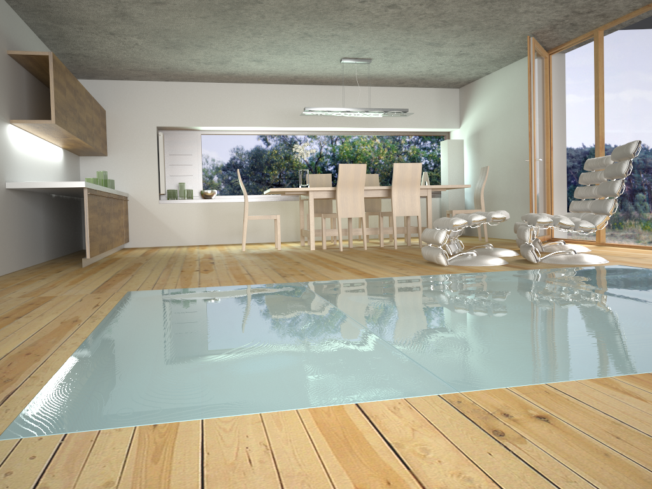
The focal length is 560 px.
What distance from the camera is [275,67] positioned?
7.70 m

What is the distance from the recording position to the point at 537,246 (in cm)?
561

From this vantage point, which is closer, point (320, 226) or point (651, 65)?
point (651, 65)

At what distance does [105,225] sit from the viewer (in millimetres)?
6239

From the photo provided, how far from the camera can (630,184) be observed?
596 cm

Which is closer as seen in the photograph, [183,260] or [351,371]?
[351,371]

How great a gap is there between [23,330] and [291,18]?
432 centimetres

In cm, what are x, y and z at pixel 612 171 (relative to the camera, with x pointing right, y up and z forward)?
(235, 46, 464)

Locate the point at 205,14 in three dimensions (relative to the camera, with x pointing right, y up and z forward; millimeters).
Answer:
(-1190, 2108, 5597)

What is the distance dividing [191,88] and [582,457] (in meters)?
8.19

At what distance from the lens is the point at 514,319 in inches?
94.6

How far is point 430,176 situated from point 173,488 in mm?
9132

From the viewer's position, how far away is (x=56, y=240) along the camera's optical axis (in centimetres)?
666

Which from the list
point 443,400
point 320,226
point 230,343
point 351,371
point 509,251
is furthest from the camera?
point 320,226

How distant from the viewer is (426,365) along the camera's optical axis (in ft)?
5.72

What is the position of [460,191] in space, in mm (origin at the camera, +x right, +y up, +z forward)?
(2138, 568, 9005)

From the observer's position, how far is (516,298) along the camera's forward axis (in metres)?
2.94

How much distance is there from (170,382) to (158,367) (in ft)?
0.61

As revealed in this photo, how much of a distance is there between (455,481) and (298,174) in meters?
8.41

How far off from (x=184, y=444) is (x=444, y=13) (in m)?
5.46

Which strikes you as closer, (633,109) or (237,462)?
(237,462)

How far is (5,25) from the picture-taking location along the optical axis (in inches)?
200

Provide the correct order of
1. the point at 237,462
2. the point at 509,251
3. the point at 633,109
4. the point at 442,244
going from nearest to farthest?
the point at 237,462, the point at 442,244, the point at 509,251, the point at 633,109
